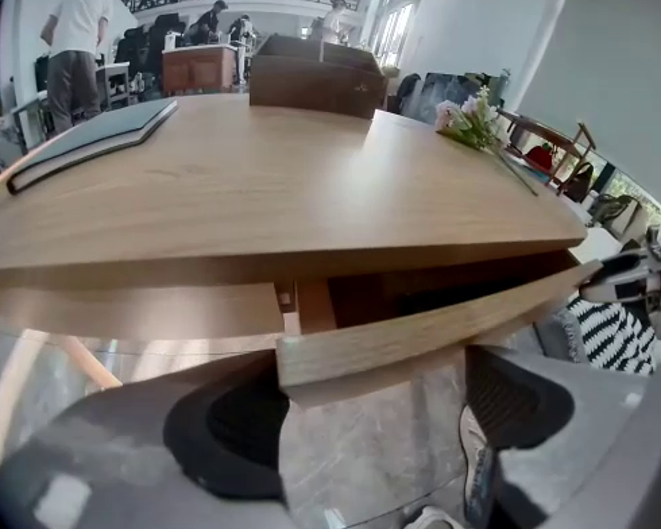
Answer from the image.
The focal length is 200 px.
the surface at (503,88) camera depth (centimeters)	87
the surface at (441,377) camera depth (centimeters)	43
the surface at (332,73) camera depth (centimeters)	22
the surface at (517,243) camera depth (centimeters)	9
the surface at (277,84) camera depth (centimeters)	22
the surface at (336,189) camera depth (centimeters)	9
